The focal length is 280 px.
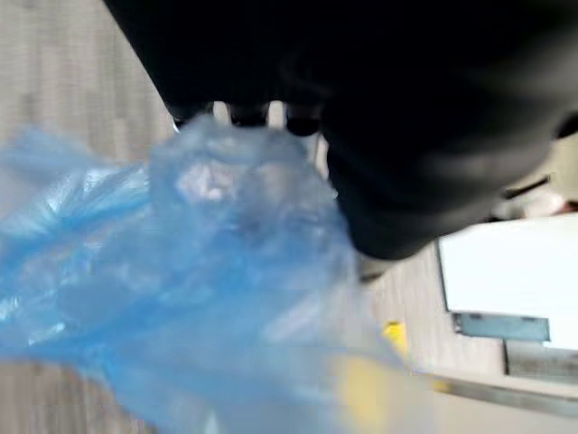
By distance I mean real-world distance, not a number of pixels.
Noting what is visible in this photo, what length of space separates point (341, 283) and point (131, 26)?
0.109 m

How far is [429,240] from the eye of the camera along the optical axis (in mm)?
90

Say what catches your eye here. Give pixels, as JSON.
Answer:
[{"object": "bag", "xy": [172, 298]}]

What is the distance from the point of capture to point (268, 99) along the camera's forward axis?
0.094 m

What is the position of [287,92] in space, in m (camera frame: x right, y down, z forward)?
(-0.002, -0.043, 0.086)

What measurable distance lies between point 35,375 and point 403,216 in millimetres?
661

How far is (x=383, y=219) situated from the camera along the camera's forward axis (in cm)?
8.2

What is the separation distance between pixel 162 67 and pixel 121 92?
0.673 m

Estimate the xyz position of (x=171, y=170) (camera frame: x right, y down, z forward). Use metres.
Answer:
(-0.049, -0.025, 0.112)

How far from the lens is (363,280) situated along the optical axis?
0.438 ft

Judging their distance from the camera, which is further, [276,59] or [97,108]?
[97,108]

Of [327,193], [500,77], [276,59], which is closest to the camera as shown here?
[500,77]

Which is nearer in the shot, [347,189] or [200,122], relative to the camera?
[347,189]

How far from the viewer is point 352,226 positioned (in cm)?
9.7

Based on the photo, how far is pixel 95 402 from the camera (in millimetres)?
534

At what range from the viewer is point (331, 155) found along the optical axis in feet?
0.265

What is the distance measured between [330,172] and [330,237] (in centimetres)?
2.7

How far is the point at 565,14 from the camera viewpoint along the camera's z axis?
0.047m
